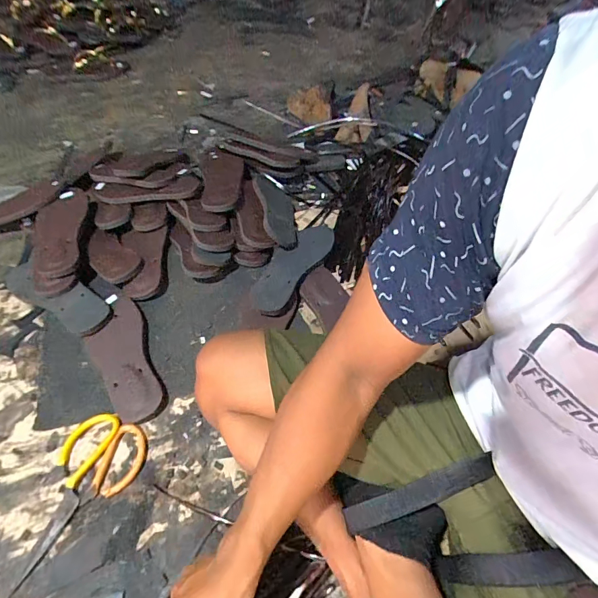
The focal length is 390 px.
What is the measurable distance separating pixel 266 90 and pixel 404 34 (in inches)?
18.78

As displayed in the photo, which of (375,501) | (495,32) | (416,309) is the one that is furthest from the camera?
(495,32)

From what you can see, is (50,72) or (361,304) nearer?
(361,304)

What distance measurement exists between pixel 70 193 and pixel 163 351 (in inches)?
17.15

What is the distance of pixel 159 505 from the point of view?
1.653 ft

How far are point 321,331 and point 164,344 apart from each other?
265 mm

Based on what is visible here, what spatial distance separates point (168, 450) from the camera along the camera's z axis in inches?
21.59

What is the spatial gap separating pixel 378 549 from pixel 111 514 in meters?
0.34

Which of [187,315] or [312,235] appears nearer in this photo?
[187,315]

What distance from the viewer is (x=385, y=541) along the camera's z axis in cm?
39.9

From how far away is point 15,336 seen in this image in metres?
0.64

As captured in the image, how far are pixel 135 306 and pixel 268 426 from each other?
1.184 ft

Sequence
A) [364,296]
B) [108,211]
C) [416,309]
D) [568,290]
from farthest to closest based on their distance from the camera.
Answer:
1. [108,211]
2. [364,296]
3. [416,309]
4. [568,290]

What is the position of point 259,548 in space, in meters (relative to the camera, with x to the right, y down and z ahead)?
(-0.038, 0.235, 0.356)

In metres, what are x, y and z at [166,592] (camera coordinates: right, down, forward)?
(-0.158, 0.349, 0.446)

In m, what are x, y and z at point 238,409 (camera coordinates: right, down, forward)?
(-0.072, 0.133, 0.458)

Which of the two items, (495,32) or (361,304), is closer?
(361,304)

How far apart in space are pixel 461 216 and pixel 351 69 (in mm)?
1233

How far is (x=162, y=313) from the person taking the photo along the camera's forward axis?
2.184 ft

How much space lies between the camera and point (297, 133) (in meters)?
1.03

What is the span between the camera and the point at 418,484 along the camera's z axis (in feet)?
1.30

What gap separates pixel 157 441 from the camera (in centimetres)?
55.3

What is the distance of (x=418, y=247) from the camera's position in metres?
0.26
